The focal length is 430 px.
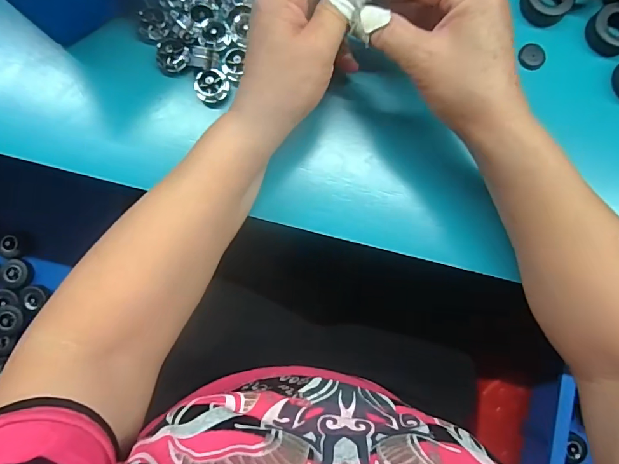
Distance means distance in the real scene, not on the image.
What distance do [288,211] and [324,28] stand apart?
128mm

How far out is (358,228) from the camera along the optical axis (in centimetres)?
33.0

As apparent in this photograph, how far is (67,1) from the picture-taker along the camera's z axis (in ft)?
1.001

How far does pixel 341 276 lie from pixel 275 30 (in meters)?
0.369

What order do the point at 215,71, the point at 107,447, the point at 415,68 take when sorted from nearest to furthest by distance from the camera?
the point at 107,447 < the point at 415,68 < the point at 215,71

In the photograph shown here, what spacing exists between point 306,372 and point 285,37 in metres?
0.315

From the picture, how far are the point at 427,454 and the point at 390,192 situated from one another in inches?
7.07

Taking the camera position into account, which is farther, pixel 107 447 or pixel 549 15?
pixel 549 15

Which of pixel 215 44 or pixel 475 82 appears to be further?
pixel 215 44

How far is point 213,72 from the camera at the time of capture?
0.328 meters

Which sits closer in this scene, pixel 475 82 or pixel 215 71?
pixel 475 82

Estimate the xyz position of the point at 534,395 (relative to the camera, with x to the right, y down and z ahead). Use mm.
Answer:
(283, 206, 542)

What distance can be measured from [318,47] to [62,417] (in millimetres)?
251

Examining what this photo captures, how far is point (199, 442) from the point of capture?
0.246 metres

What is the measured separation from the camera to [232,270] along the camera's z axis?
0.552 m

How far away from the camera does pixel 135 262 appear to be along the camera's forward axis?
0.880 ft

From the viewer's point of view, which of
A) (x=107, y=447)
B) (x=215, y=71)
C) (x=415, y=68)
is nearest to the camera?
(x=107, y=447)

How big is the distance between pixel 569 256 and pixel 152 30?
33.6cm

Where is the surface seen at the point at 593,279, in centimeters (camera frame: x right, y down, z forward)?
(16.6, 2.8, 25.2)

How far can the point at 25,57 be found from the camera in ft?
1.118

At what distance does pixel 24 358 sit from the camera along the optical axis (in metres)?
0.249

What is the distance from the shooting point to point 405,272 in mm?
562

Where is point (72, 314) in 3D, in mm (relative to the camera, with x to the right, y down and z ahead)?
(-142, 49, 257)
